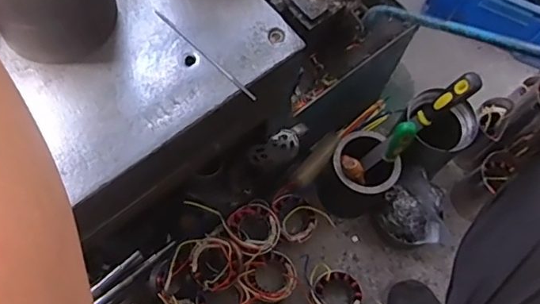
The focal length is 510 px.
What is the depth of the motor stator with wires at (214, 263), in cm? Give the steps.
Endpoints: (214, 236), (214, 291)
True span: about 9.1 cm
Span in pixels = 291 - 236 = 55 px
Depth = focal length * true span / span in pixels = 510 * 9.1 / 55 = 84.4 cm
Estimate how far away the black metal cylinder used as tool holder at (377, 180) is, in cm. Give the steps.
Endpoints: (385, 138), (326, 212)
True span: about 16.9 cm
Span in pixels = sqrt((385 - 326)^2 + (212 - 138)^2) = 95 px
Depth = focal length * true span / span in pixels = 510 * 16.9 / 95 = 90.7 cm
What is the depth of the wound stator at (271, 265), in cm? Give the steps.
Endpoints: (238, 278), (297, 278)
True span: about 10.3 cm
Span in pixels = 297 - 238 = 59 px
Depth = focal length * true span / span in pixels = 510 * 10.3 / 59 = 89.0 cm
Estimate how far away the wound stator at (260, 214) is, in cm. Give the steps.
Endpoints: (238, 208), (272, 249)
True span: about 9.5 cm
Span in pixels = sqrt((272 - 238)^2 + (249 - 208)^2) = 53 px
Depth = focal length * true span / span in pixels = 510 * 9.5 / 53 = 91.4 cm
